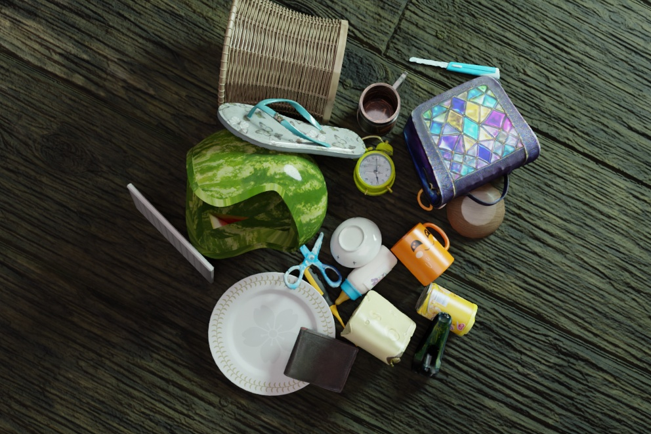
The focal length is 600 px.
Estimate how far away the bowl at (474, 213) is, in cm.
118.0
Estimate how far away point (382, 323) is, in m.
1.087
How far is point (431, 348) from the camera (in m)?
1.109
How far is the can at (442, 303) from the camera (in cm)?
115.6
